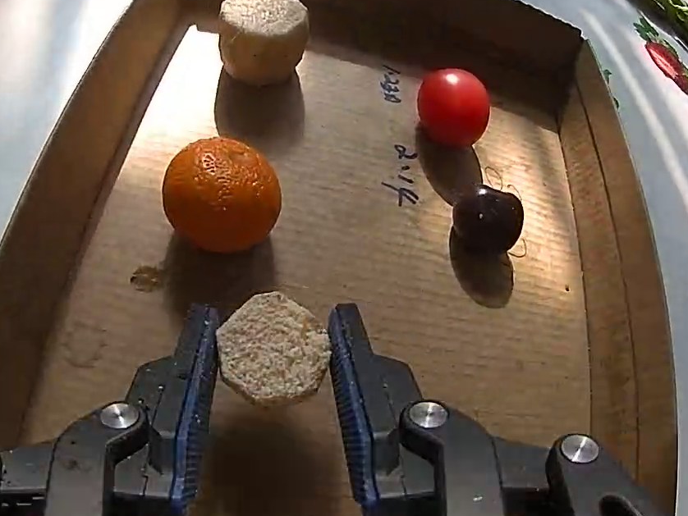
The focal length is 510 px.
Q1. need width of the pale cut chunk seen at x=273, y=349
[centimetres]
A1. 2.6 cm

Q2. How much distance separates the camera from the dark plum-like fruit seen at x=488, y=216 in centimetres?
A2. 16.0 cm

